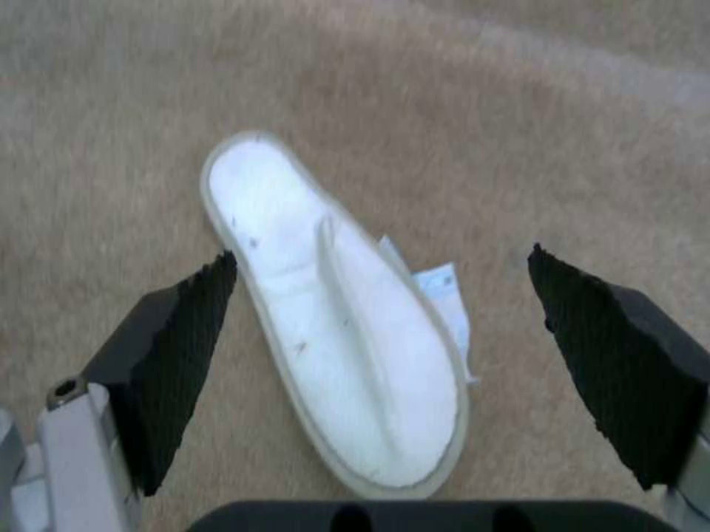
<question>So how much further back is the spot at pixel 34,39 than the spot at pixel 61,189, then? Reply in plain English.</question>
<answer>Looks like 0.054 m.</answer>
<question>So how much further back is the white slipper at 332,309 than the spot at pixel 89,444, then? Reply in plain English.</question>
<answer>Looks like 0.210 m.</answer>
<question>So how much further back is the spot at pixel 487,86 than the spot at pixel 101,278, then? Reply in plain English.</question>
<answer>Looks like 0.131 m.</answer>
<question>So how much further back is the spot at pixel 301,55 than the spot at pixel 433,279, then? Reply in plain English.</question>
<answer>Looks like 0.089 m.</answer>
